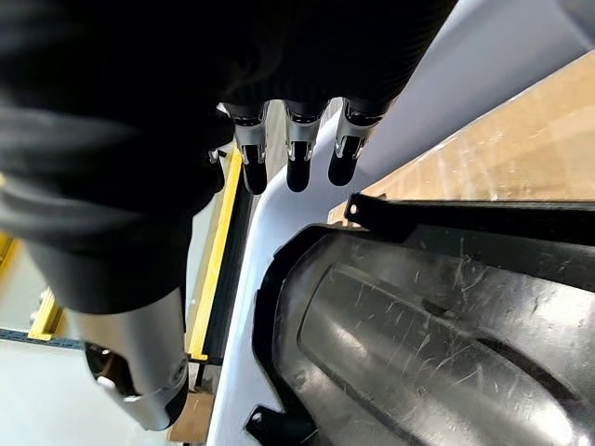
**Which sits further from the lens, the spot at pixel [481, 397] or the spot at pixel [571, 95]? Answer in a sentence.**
Of the pair the spot at pixel [571, 95] and the spot at pixel [481, 397], the one farther out is the spot at pixel [571, 95].

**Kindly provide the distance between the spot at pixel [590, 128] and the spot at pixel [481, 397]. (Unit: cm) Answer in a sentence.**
The 3D distance between the spot at pixel [590, 128] and the spot at pixel [481, 397] comes to 10.9 cm.

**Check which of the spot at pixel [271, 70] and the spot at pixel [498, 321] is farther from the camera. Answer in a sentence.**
Checking the spot at pixel [271, 70] against the spot at pixel [498, 321], the farther from the camera turns out to be the spot at pixel [498, 321].

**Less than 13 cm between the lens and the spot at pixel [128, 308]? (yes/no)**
Yes.

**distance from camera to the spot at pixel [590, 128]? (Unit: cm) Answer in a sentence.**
From the viewpoint of this photo, the spot at pixel [590, 128] is 11.1 cm away.

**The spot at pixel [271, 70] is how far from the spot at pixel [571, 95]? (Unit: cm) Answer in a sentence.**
As the crow flies, the spot at pixel [571, 95] to the spot at pixel [271, 70] is 13.4 cm.

